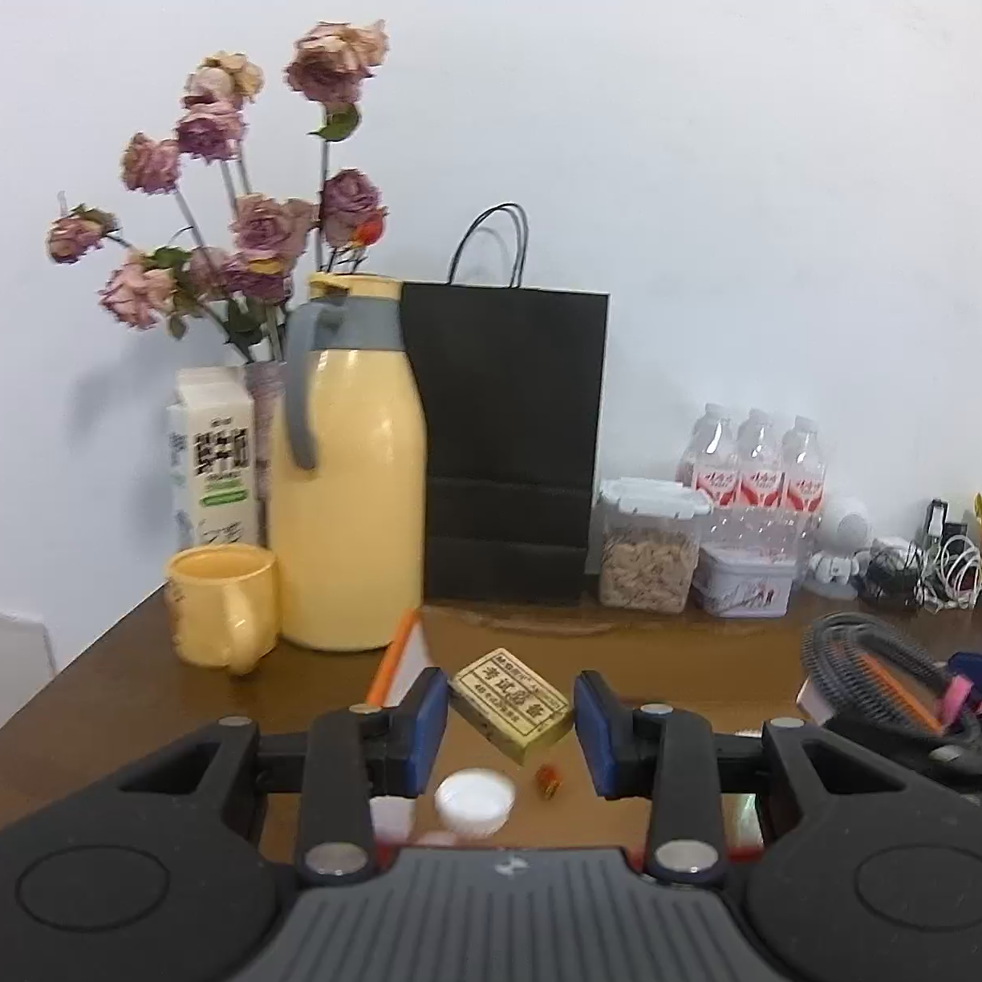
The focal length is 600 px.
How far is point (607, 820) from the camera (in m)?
0.320
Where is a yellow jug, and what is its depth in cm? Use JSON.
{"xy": [346, 505], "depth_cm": 46.9}
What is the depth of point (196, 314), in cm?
50.7
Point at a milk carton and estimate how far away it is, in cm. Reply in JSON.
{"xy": [212, 414], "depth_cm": 51.8}
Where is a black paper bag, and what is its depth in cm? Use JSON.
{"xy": [506, 363], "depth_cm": 59.0}
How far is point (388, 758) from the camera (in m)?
0.095
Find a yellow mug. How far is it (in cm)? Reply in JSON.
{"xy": [221, 588], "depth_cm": 42.1}
